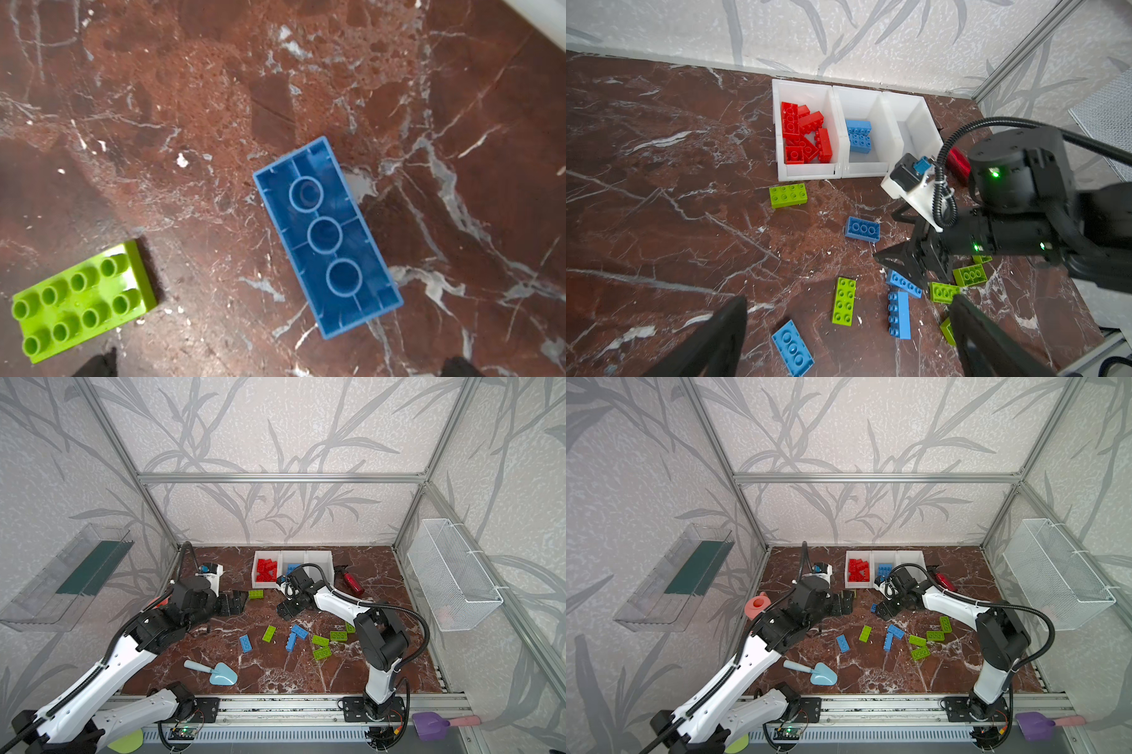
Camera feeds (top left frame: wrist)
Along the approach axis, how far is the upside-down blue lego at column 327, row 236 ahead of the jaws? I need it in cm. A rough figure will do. 5 cm
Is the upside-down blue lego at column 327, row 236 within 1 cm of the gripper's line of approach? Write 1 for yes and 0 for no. 0
